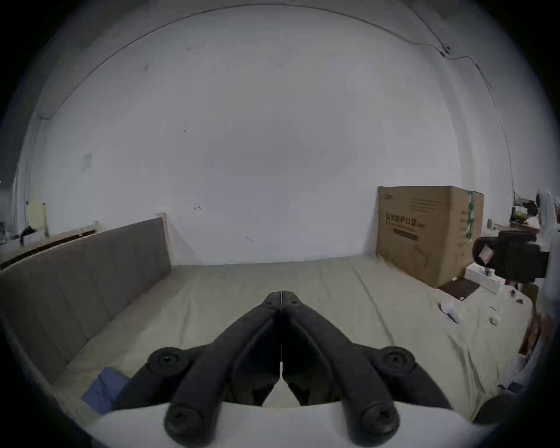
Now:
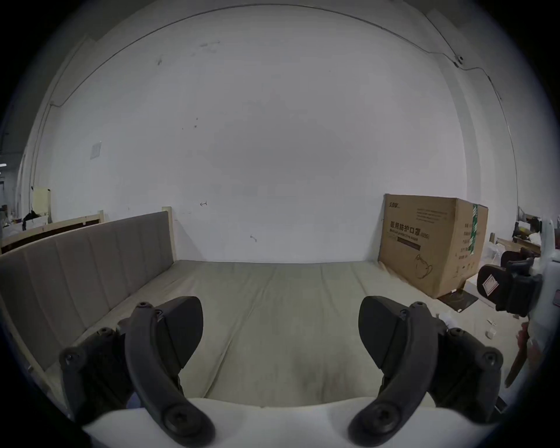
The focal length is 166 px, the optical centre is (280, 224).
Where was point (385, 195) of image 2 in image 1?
[379, 188]
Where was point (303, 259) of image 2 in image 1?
[300, 256]
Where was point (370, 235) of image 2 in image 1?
[366, 229]
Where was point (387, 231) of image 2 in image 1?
[383, 223]
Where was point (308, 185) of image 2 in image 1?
[301, 182]
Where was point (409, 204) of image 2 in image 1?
[404, 195]
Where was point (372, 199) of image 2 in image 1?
[366, 193]
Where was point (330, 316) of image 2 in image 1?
[331, 312]
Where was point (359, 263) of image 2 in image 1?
[356, 257]
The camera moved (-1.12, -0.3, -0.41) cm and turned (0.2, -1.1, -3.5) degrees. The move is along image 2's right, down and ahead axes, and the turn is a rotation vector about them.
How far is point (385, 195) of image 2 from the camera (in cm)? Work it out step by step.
Same point in image 1: (379, 188)
Lens distortion: too large to triangulate
Depth by eye ≈ 103.5 cm
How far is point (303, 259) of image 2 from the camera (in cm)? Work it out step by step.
Same point in image 1: (300, 256)
Lens distortion: small
With the camera's turn undone = (300, 256) rotated by (-0.2, 1.1, 3.5) degrees = (301, 258)
Shift in x = 301 − 303 = -2 px, too small to triangulate
Depth by eye ≈ 109.3 cm
